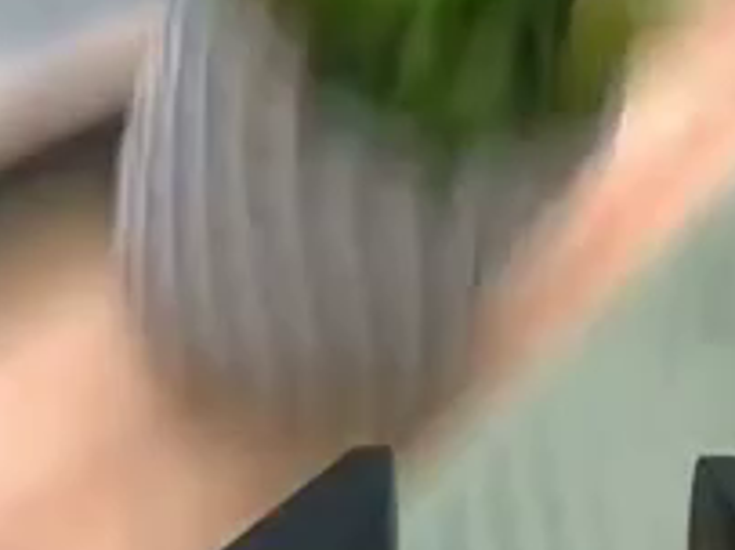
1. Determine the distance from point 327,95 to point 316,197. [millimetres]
Around 26 mm.
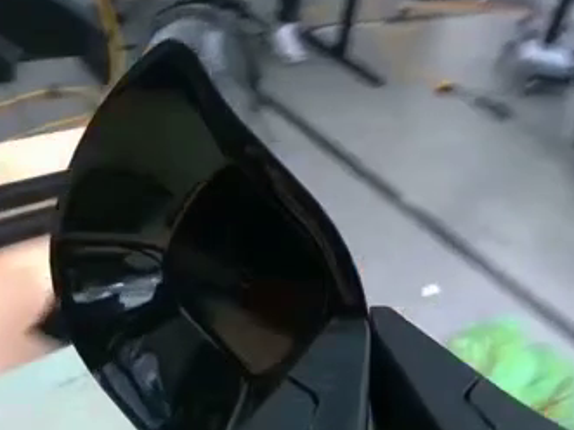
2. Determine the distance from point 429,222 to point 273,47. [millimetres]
Around 1598 mm.
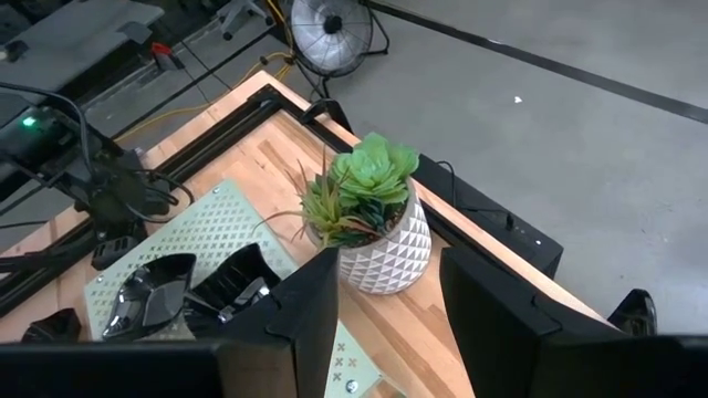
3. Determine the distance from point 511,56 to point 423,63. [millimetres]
Around 485 mm.
